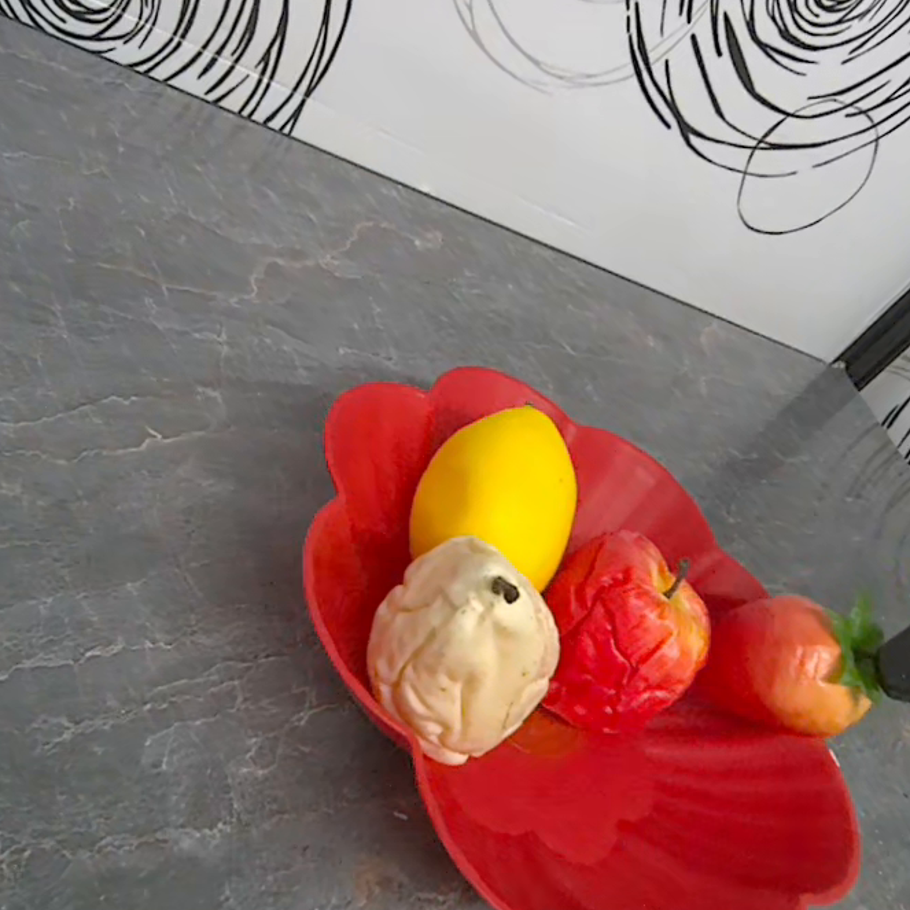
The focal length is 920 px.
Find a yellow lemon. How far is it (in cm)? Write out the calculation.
Pixel: (501, 486)
Edges: (427, 469), (576, 509)
Span in pixels = √((576 − 427)² + (509 − 469)²) = 154 px
True span ≈ 6.2 cm
Depth = focal length × true span ÷ span in pixels = 920 × 6.2 ÷ 154 = 37.0 cm
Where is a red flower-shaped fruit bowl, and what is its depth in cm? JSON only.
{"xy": [675, 836], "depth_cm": 36.9}
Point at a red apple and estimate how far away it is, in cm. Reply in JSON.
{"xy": [630, 618], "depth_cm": 34.6}
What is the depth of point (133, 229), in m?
0.440
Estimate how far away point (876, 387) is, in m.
0.929
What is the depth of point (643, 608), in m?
0.346
